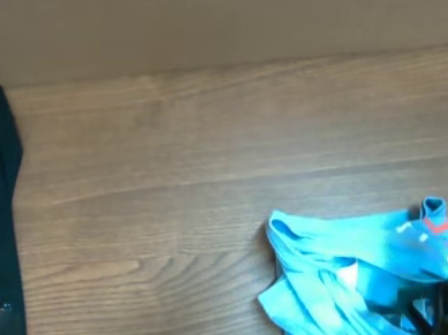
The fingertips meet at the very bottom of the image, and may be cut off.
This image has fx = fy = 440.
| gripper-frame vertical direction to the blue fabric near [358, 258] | down |
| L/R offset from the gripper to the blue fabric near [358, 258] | right: 136 mm |
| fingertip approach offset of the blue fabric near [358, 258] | 306 mm |
